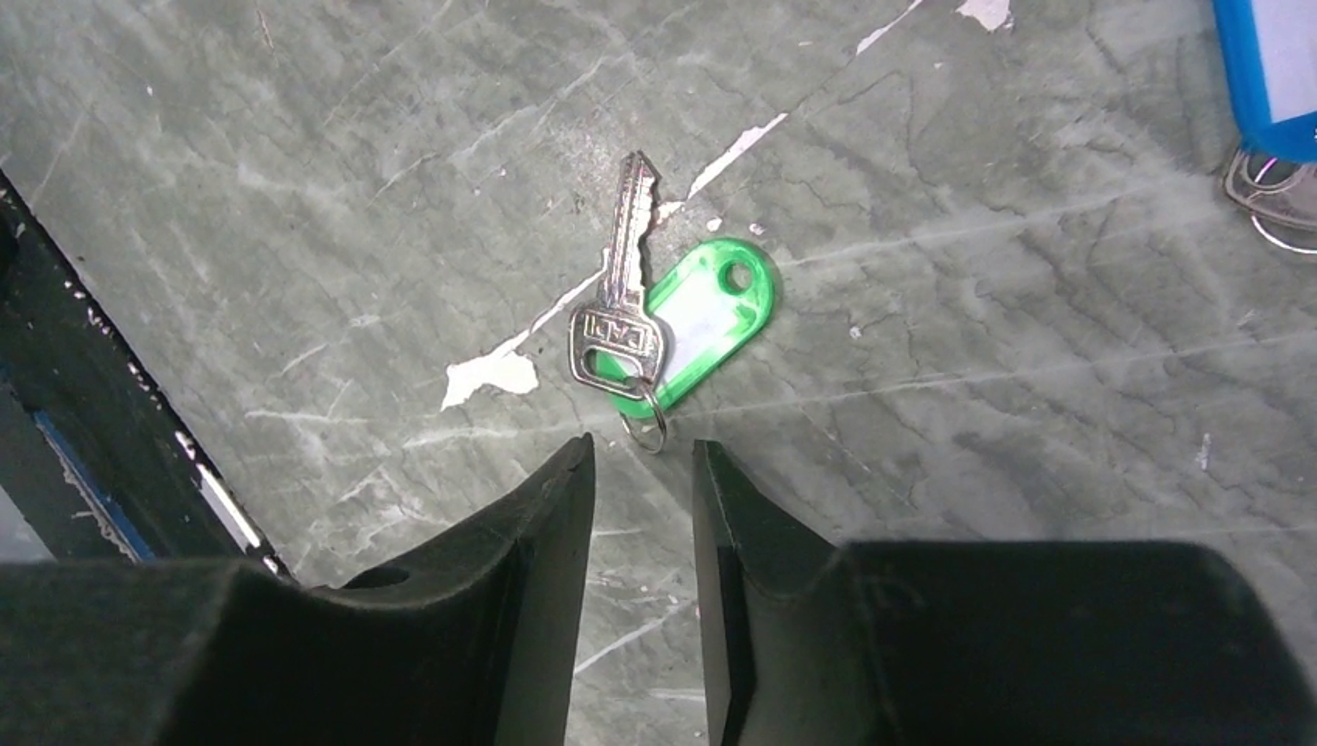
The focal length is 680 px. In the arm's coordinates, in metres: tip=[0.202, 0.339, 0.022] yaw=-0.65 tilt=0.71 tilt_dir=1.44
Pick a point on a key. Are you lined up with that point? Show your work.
Key: at (615, 330)
Going straight down, the gripper lands at: (664, 437)
Error right in the picture ~ -0.012 m
Error up in the picture ~ 0.025 m
Picture right, in the arm's axes = (cos(yaw), sin(yaw)) = (cos(-0.65), sin(-0.65)) = (0.796, -0.605)
Picture up, in the arm's axes = (-sin(yaw), cos(yaw)) = (0.605, 0.796)
Move = error right * picture right + error up * picture up = -0.012 * (0.796, -0.605) + 0.025 * (0.605, 0.796) = (0.006, 0.027) m
Goal = tip + move = (0.202, 0.339) + (0.006, 0.027) = (0.208, 0.366) m
Distance to move = sqrt(0.006**2 + 0.027**2) = 0.028 m
Lined up (within 0.02 m)? 0.028 >= 0.02, so no
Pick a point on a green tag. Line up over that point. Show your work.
Green tag: at (710, 310)
Going straight down, the gripper lands at: (664, 437)
Error right in the picture ~ 0.011 m
Error up in the picture ~ 0.031 m
Picture right, in the arm's axes = (cos(yaw), sin(yaw)) = (cos(-0.65), sin(-0.65)) = (0.796, -0.605)
Picture up, in the arm's axes = (-sin(yaw), cos(yaw)) = (0.605, 0.796)
Move = error right * picture right + error up * picture up = 0.011 * (0.796, -0.605) + 0.031 * (0.605, 0.796) = (0.028, 0.018) m
Goal = tip + move = (0.202, 0.339) + (0.028, 0.018) = (0.230, 0.357) m
Distance to move = sqrt(0.028**2 + 0.018**2) = 0.033 m
Lined up before moving (within 0.02 m)? 0.033 >= 0.02, so no
